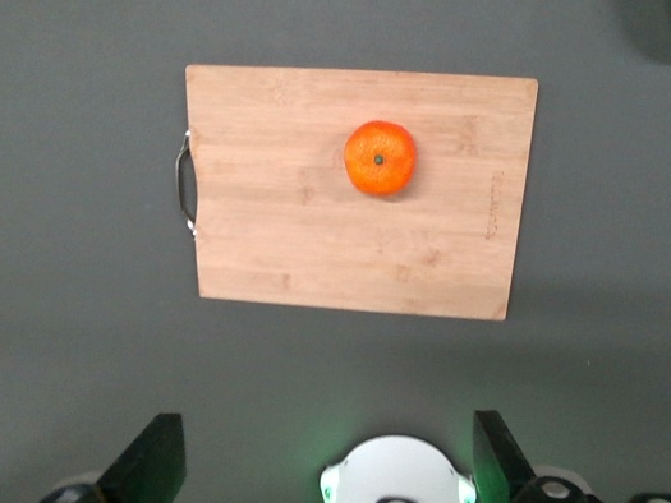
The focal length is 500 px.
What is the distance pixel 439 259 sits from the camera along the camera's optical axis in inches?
19.57

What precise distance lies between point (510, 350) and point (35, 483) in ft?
2.093

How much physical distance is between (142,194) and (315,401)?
29.9 centimetres

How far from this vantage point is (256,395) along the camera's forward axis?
0.585 metres

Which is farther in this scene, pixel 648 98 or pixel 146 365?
pixel 146 365

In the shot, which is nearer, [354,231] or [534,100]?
[534,100]

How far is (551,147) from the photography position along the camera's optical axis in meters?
0.463

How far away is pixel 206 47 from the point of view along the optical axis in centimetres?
48.4

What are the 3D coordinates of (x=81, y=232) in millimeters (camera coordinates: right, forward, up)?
(-279, 557, 20)

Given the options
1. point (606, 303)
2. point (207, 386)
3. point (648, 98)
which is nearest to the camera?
point (648, 98)

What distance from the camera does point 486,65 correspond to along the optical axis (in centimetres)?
45.2

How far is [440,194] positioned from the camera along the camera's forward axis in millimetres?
478

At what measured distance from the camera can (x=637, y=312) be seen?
49.4cm

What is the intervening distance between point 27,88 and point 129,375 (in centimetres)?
33.3

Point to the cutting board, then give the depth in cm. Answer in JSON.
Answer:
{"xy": [320, 239], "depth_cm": 50.9}

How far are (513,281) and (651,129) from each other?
192mm

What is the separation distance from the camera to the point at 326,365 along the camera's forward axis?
1.840ft

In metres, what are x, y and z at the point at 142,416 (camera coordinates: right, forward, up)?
(-0.237, 0.616, -0.204)
